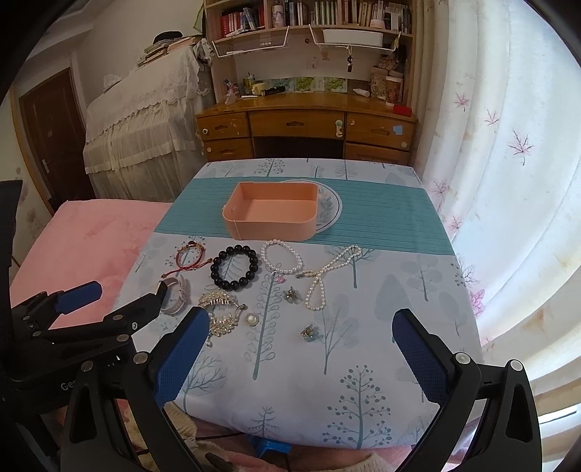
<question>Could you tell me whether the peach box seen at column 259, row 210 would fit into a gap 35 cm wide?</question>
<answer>yes</answer>
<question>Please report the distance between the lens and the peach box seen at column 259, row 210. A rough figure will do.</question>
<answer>47 cm</answer>
